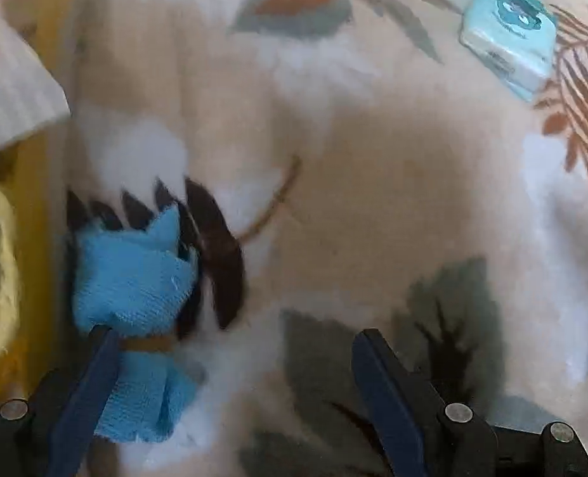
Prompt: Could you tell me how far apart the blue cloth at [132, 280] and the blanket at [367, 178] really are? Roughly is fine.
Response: 4 in

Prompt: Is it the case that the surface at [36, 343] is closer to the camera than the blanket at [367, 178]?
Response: yes

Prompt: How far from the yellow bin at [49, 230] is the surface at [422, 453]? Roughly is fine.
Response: 5 in

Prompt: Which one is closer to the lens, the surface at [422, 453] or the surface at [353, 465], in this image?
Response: the surface at [422, 453]

